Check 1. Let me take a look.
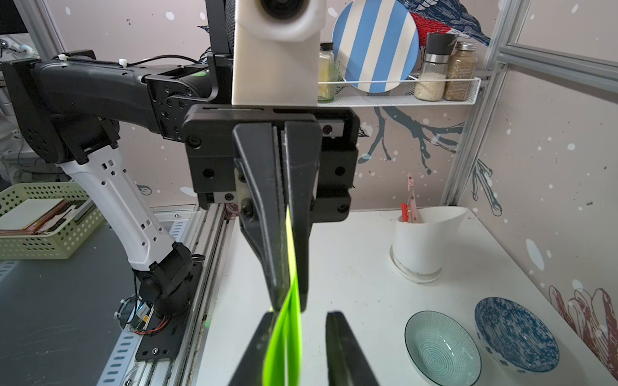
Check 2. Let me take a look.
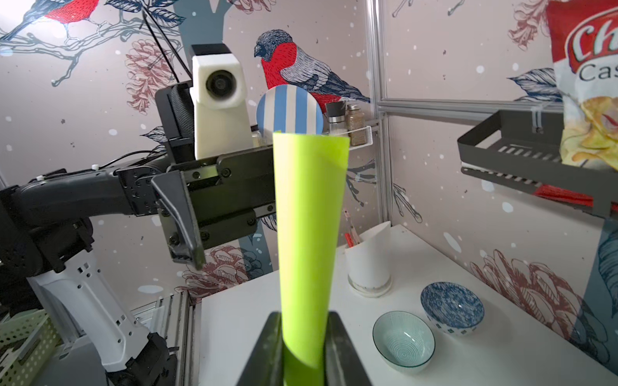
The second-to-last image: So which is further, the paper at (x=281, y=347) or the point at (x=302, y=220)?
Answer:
the point at (x=302, y=220)
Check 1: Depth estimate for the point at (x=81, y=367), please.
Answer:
approximately 46.1 cm
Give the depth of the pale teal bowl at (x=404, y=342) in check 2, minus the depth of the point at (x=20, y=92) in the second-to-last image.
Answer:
27.3 cm
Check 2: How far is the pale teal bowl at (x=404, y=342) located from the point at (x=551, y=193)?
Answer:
approximately 36.5 cm
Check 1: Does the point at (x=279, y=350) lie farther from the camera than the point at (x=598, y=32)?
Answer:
no
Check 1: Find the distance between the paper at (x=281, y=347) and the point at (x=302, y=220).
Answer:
approximately 4.6 cm
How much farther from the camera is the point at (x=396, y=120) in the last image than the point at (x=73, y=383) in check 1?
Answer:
40.0 cm
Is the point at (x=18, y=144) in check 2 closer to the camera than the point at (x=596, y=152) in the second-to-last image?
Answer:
no
